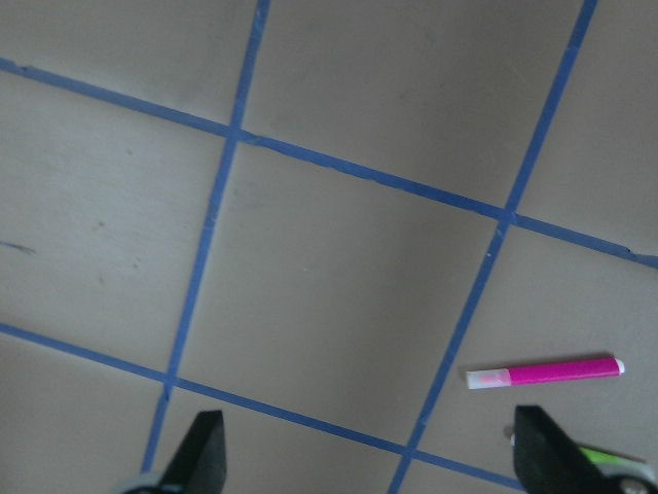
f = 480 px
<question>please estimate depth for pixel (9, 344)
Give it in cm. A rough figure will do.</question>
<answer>Depth: 46 cm.</answer>
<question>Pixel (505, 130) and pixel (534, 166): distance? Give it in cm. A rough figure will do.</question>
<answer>It's about 4 cm.</answer>
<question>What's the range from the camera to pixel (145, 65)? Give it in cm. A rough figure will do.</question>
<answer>Somewhere near 39 cm.</answer>
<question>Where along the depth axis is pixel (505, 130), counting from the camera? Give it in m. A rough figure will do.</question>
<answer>0.38 m.</answer>
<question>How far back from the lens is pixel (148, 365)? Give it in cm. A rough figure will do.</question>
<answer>Roughly 45 cm.</answer>
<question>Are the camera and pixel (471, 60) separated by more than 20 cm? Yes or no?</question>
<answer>yes</answer>
